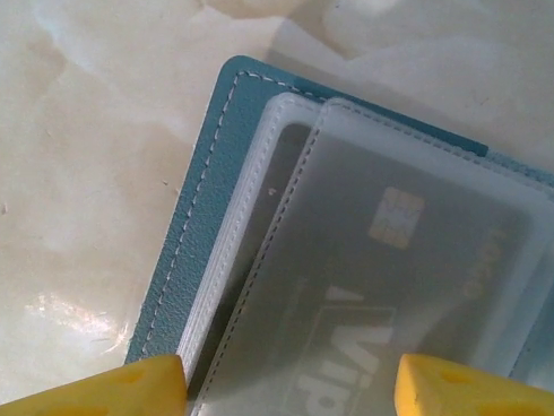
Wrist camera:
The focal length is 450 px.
What's the depth of the spot at pixel (210,365) in this frame?
9.5 cm
what's the real distance the card holder near (191,236) to the spot at pixel (397,295)
4.5 cm
what's the real distance the black VIP credit card near (379,297) to the spot at pixel (423,372)
1.6 cm
What's the distance to the black VIP credit card near (379,297) from the camera position?
9.0 cm
